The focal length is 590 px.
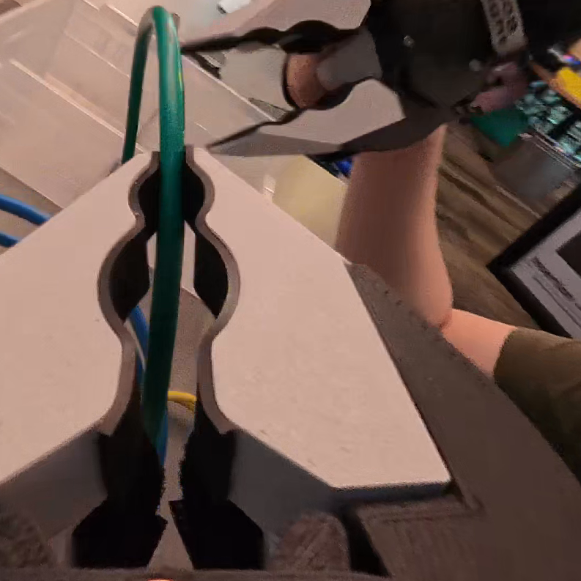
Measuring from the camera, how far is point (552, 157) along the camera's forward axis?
14.679 ft

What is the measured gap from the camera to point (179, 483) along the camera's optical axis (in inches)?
15.58

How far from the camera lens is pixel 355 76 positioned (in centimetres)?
32.1

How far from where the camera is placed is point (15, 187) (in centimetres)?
45.9

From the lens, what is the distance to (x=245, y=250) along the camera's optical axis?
0.325 ft

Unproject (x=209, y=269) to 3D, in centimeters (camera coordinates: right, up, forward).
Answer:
(-1.5, 0.4, 10.2)

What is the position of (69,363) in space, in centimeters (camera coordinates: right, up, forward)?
(-3.0, -1.0, 7.7)

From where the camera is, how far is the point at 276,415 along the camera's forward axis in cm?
7.5

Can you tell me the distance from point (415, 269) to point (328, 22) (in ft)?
0.828

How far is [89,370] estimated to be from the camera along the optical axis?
0.076 m

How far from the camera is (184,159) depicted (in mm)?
122

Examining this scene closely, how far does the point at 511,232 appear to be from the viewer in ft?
12.750

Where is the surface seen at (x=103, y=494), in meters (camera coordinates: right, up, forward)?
(-0.025, -0.026, 0.077)
